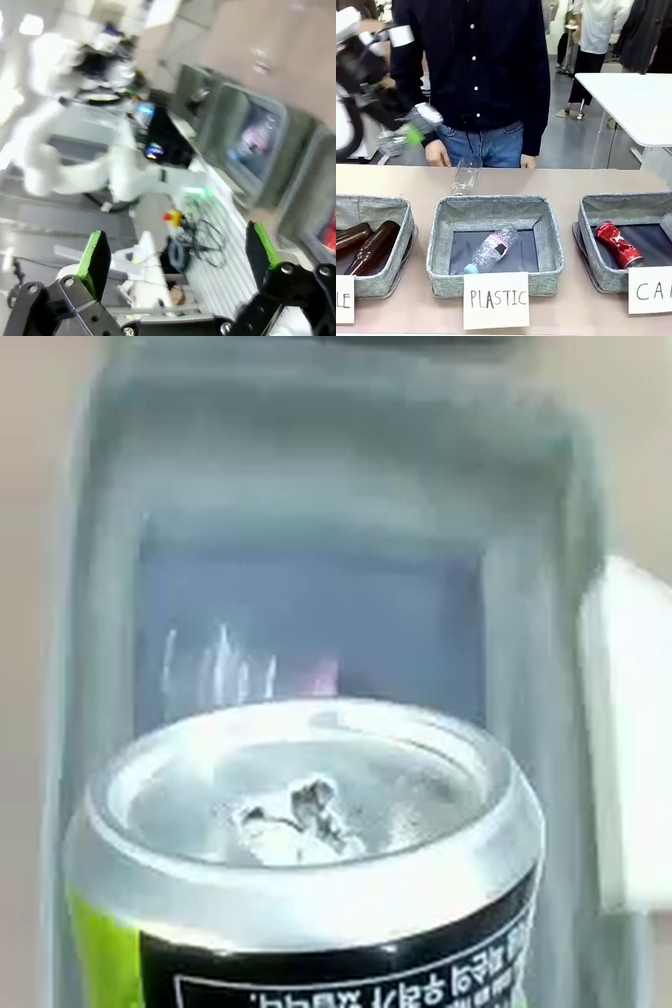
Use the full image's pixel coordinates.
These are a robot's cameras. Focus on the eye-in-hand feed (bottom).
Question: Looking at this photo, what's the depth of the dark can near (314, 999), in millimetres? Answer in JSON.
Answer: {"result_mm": 98}

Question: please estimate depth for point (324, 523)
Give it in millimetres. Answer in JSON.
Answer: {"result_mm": 526}

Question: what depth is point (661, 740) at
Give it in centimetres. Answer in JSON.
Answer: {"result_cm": 42.9}

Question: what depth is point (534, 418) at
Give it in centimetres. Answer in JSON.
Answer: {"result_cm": 47.9}

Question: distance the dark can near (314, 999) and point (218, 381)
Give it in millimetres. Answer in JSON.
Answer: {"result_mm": 407}

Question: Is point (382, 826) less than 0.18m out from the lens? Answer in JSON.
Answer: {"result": true}

